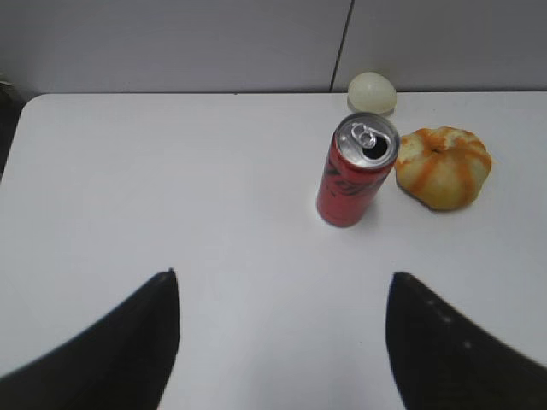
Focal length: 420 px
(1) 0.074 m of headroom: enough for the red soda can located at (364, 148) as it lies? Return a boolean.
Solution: false
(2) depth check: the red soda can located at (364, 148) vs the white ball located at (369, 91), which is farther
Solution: the white ball
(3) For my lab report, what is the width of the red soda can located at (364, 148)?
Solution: about 0.052 m
